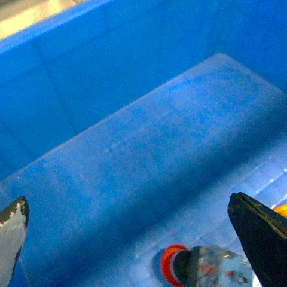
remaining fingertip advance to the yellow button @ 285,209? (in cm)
The yellow button @ 285,209 is 10.8 centimetres ahead.

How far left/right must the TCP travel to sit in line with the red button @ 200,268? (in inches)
I'd say 2.4 inches to the right.

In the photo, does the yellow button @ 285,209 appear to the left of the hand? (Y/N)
N

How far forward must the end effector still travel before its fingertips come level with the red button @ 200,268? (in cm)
About 3.9 centimetres.

